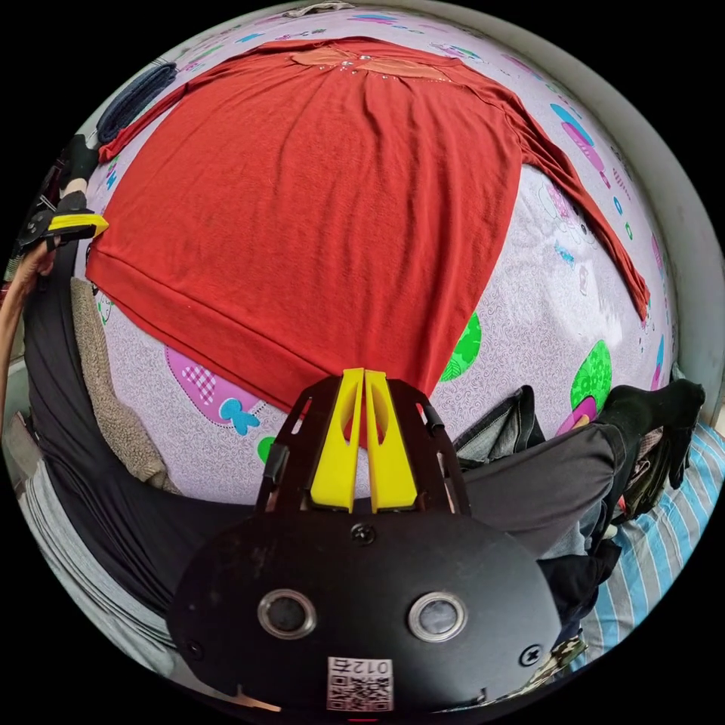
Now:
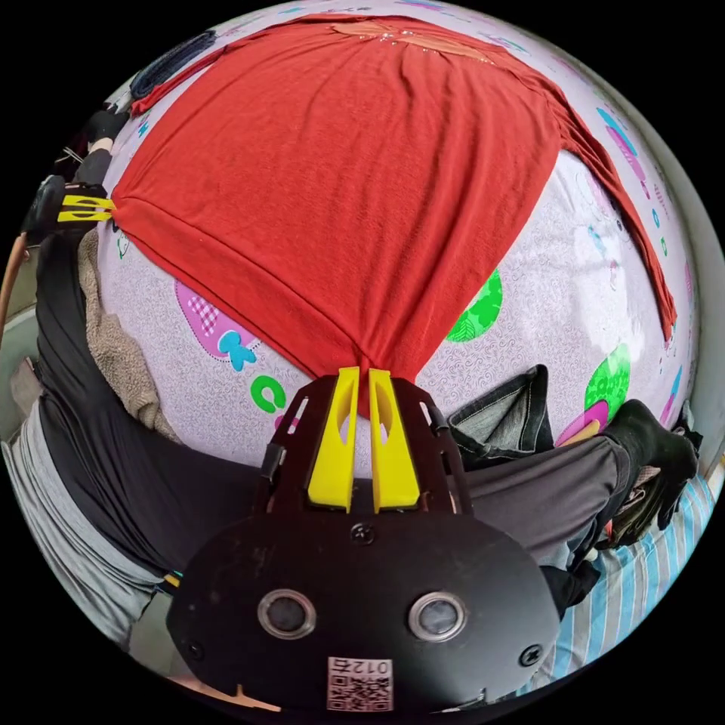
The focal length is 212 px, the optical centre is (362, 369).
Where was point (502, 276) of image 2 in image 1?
[479, 313]
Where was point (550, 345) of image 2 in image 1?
[530, 364]
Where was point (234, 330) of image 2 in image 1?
[234, 397]
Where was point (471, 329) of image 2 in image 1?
[457, 367]
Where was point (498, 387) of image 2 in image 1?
[489, 412]
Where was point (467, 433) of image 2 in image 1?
[467, 457]
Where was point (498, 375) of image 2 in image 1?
[486, 402]
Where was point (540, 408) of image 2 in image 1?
[530, 422]
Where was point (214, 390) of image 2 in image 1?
[220, 454]
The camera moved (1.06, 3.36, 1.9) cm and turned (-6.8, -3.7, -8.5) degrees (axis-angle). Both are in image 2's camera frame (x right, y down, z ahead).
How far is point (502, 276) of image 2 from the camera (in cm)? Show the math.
Match in image 1: (479, 313)
Lens distortion: too large to triangulate
Estimated depth ≈ 20.0 cm
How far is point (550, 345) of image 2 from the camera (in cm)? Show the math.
Match in image 1: (530, 364)
Lens distortion: too large to triangulate
Estimated depth ≈ 21.9 cm
